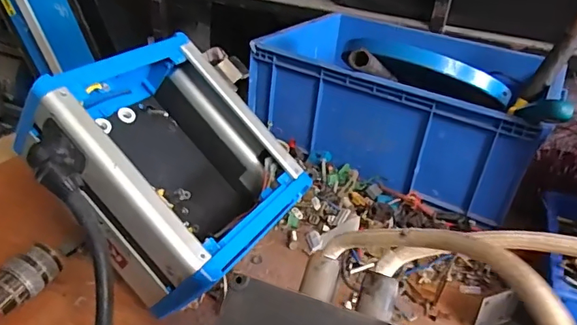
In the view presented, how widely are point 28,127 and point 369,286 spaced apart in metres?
0.376

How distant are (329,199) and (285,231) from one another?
0.294 ft

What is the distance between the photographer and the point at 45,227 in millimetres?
639

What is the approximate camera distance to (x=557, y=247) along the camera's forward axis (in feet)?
0.972

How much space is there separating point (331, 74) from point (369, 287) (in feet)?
1.456

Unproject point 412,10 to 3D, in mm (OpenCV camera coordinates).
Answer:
(263, -324, 986)

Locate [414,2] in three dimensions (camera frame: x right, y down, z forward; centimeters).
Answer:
(26.6, -33.7, 97.7)

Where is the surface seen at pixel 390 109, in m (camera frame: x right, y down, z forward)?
(0.154, -0.080, 0.700)

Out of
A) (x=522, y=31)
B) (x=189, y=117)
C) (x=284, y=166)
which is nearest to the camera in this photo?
(x=284, y=166)

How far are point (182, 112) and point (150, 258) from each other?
24.0 cm

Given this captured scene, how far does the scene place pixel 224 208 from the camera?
618 millimetres

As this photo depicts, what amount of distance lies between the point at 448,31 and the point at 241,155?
59.4 cm

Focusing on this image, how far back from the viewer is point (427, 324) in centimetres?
54.4

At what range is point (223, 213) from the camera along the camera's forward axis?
611 mm

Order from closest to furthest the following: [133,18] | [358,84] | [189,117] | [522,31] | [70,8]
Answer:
[189,117] < [358,84] < [522,31] < [70,8] < [133,18]

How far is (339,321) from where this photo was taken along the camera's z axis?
1.033ft

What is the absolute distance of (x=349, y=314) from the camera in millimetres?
315

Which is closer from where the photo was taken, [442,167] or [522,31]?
[442,167]

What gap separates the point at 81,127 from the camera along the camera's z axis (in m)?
0.442

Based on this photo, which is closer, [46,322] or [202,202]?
[46,322]

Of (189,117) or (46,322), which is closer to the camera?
(46,322)

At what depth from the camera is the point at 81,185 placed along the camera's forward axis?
433mm

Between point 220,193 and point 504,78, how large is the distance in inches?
22.92
